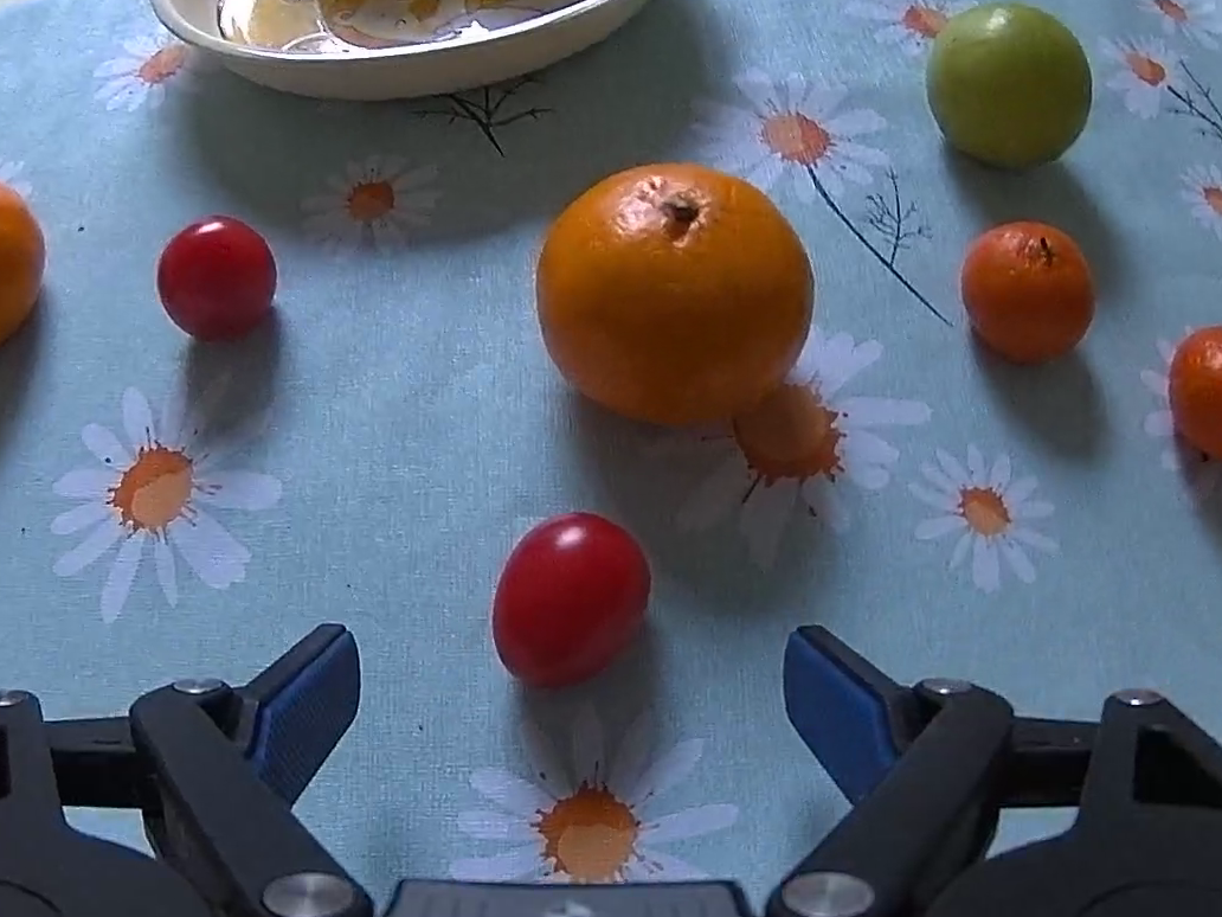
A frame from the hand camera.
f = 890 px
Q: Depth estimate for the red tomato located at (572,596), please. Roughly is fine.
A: 159 mm.
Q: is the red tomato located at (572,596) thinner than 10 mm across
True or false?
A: False.
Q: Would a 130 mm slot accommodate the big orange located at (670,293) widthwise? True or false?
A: True.
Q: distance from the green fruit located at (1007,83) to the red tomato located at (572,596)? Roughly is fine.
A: 188 mm.
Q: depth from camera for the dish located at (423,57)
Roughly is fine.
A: 222 mm.
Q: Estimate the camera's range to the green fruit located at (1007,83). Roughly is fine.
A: 215 mm.
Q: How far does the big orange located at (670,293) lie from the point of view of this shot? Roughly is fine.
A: 170 mm.
